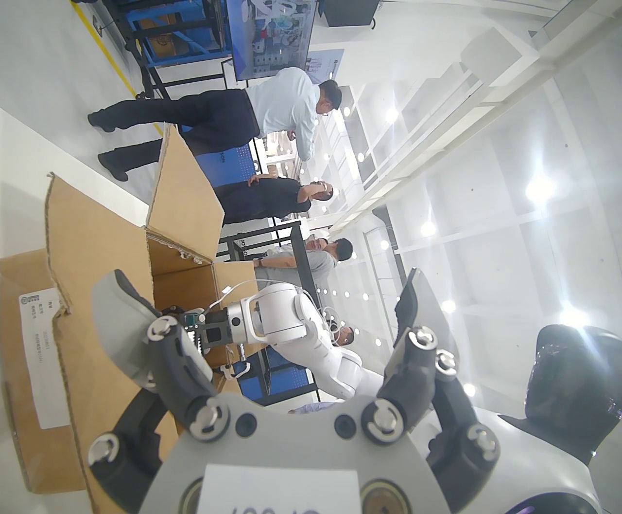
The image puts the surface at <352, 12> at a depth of 2.25m.
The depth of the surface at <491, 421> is 0.41m.
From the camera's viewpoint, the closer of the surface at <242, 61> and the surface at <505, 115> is the surface at <242, 61>.
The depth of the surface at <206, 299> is 0.51m.
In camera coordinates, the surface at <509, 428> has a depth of 0.39m.
